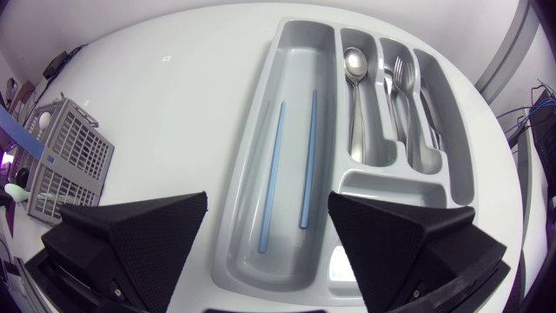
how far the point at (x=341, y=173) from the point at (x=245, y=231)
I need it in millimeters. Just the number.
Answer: 103
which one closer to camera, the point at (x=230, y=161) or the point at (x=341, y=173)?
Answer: point at (x=341, y=173)
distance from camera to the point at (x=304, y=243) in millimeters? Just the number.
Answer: 169
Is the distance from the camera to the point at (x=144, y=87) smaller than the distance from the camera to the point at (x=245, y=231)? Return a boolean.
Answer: False
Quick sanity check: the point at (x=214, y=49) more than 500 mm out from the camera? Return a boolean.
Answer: False
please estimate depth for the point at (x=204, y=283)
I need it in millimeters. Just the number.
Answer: 154
